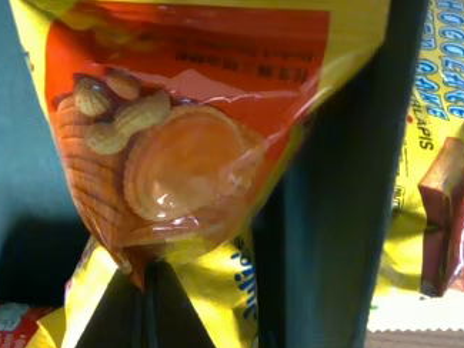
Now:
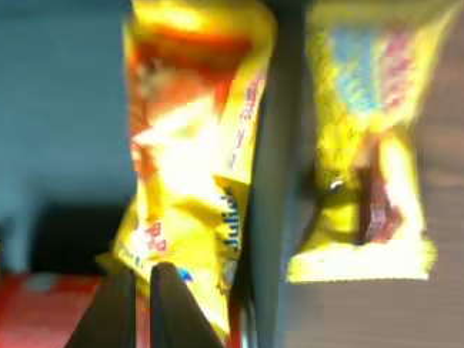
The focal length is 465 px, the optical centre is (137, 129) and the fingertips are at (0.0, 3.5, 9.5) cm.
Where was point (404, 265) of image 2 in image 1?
out of view
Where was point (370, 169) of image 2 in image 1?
[459, 194]
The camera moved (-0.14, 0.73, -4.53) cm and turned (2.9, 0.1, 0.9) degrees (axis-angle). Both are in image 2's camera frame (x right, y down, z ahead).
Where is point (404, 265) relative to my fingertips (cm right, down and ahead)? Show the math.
Match in image 1: out of view, so can't triangulate
Depth ≈ 17.1 cm
Right of the camera ≈ 10.0 cm
Down from the camera ≈ 5.1 cm
From the fingertips = (right, down, depth) - fingertips = (10.0, 5.1, 17.1) - (0.0, 3.5, 9.5) = (10.0, 1.6, 7.6) cm
If I closed now, would that point be between the fingertips? no
